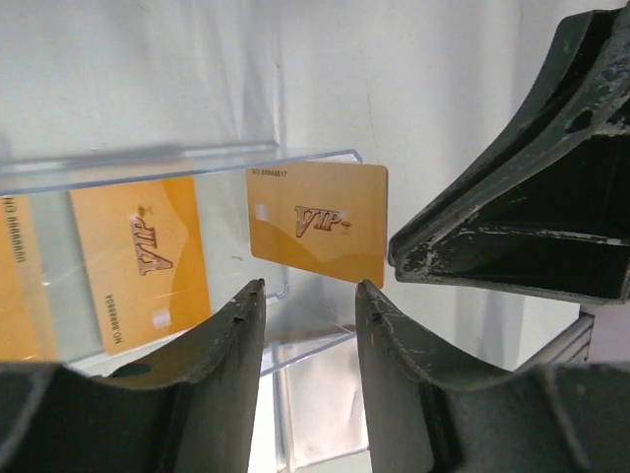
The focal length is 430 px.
To get my fingers lined up with the gold credit card at (315,201), which way and how far do I move sideways? Roughly is fine.
My estimate is 2 mm right.
